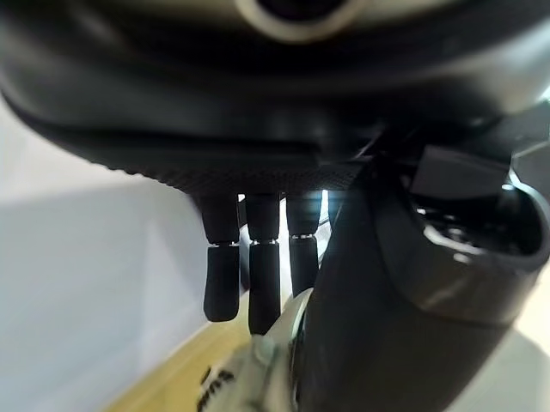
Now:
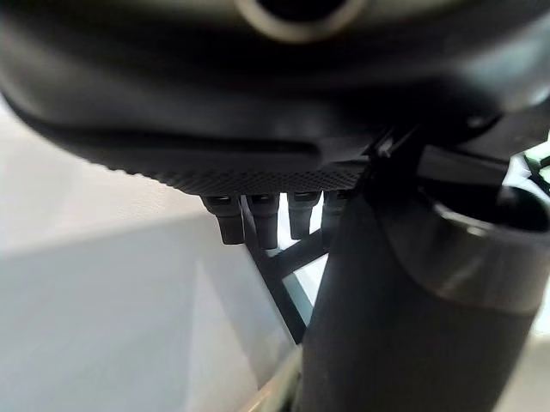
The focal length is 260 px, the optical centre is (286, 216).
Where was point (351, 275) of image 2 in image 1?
on the gripper
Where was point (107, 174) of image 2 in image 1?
hidden
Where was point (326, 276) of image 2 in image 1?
on the gripper
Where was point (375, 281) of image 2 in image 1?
on the gripper
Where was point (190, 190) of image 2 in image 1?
on the gripper
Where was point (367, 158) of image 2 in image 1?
on the gripper
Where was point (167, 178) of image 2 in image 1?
on the gripper
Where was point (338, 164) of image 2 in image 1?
on the gripper
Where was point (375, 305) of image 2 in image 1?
on the gripper
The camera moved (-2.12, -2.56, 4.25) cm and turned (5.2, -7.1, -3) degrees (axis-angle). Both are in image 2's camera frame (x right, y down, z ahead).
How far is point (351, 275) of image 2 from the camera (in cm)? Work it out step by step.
Match in image 1: it moves with the camera, so can't triangulate
Depth by eye ≈ 6.8 cm
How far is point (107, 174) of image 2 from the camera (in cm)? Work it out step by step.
Match in image 1: hidden, so can't triangulate
Depth by eye ≈ 18.2 cm
